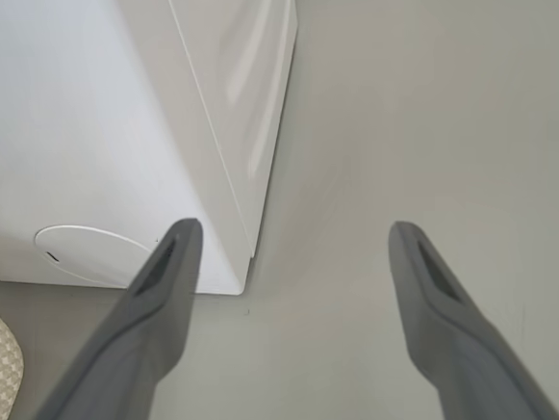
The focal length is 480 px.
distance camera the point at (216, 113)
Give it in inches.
roughly 11.8 in

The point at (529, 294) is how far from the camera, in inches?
roughly 14.7 in

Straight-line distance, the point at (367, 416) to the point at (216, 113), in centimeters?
roughly 23.4 cm

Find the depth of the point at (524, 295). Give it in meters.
roughly 0.372 m

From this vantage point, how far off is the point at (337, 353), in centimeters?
roughly 37.2 cm

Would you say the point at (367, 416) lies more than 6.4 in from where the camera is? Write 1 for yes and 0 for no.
1

